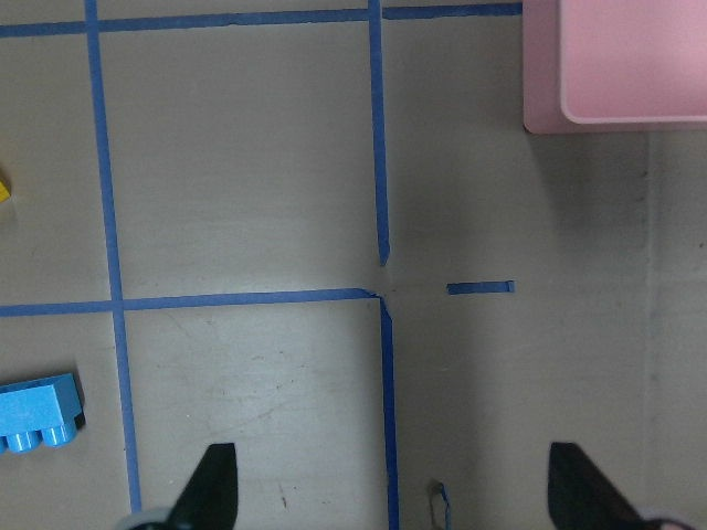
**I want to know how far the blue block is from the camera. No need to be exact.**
approx. 44 cm

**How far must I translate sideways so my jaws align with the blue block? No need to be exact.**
left by 28 cm

